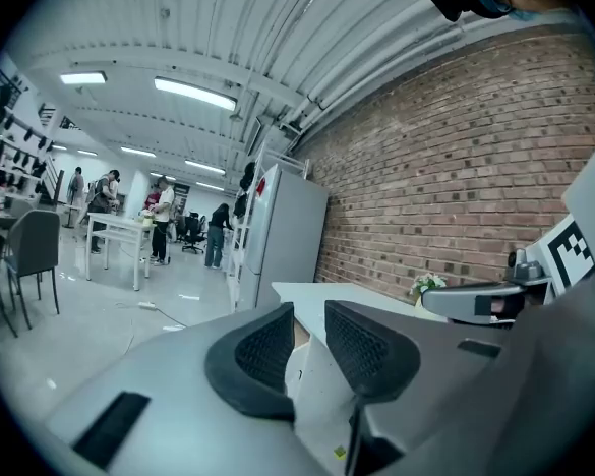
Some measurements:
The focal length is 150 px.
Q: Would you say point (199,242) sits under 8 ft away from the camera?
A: nope
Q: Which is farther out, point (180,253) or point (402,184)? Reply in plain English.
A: Comparing point (180,253) with point (402,184), the object at greater depth is point (180,253).
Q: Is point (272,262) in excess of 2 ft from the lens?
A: yep
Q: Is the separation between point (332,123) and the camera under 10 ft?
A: yep
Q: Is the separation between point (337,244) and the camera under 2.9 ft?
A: nope
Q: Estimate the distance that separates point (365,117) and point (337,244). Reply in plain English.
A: The vector from point (365,117) to point (337,244) has a length of 4.0 ft.
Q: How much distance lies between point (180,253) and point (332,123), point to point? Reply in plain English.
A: distance from point (180,253) to point (332,123) is roughly 12.9 ft
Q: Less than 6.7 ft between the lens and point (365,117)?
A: yep
